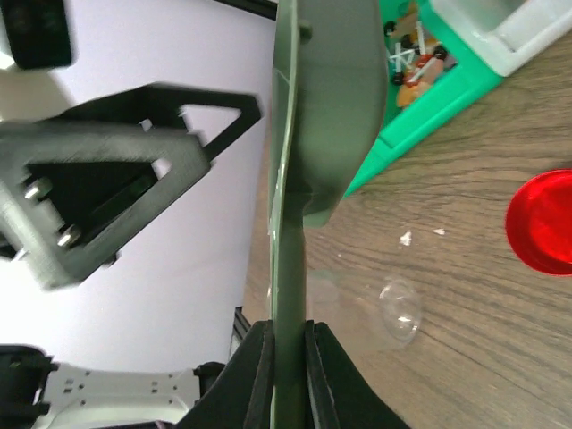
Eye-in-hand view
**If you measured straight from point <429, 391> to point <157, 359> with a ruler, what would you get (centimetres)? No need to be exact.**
Straight line: 69 cm.

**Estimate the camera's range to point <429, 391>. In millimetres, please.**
301 mm, roughly.

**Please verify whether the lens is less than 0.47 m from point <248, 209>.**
No.

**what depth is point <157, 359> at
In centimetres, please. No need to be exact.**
Point <157, 359> sits about 81 cm away.

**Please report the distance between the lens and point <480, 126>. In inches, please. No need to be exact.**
About 11 in.

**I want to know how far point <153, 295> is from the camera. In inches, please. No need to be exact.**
That's 31 in.

